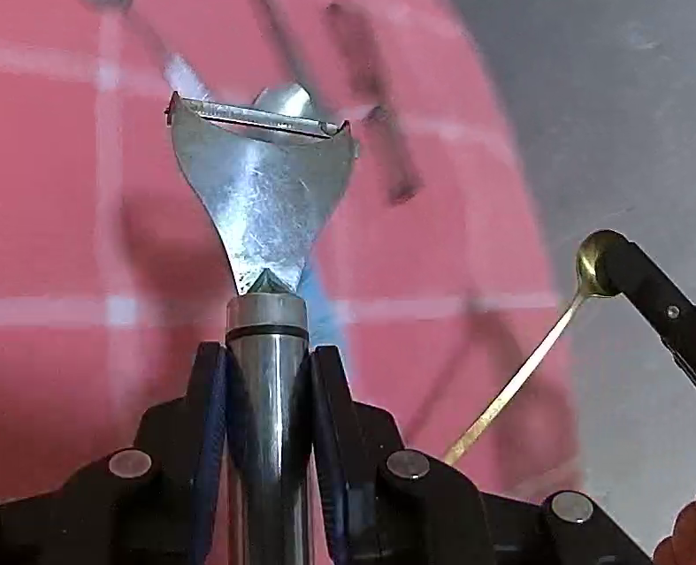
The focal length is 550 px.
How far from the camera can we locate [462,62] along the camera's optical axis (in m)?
0.385

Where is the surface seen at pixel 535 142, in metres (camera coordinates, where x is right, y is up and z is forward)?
(0.288, 0.202, 0.772)

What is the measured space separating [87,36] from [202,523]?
0.694 feet

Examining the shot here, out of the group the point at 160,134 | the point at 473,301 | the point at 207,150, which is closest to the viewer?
the point at 207,150

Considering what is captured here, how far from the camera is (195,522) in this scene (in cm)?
7.3

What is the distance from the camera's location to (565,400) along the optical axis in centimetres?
33.1

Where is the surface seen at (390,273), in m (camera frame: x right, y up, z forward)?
(0.021, 0.004, 0.263)

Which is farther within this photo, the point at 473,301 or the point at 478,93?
the point at 478,93

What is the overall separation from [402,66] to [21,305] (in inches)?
10.68

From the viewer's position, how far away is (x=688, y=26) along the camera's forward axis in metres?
0.566

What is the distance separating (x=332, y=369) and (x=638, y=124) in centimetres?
70.4

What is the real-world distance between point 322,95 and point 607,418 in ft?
2.122

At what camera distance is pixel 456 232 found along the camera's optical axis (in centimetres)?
30.2

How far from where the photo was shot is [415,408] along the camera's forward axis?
246mm

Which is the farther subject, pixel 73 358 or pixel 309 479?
pixel 73 358

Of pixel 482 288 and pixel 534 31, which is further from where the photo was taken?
pixel 534 31

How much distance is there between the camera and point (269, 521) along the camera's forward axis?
99 mm

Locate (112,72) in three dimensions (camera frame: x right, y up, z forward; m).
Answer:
(-0.099, 0.089, 0.205)

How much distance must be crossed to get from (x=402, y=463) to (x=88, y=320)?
121 millimetres

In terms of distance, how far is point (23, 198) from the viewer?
0.533ft

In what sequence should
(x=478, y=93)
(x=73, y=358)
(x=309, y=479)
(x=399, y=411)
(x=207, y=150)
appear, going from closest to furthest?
(x=309, y=479) → (x=207, y=150) → (x=73, y=358) → (x=399, y=411) → (x=478, y=93)

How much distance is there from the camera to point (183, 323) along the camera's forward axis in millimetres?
185
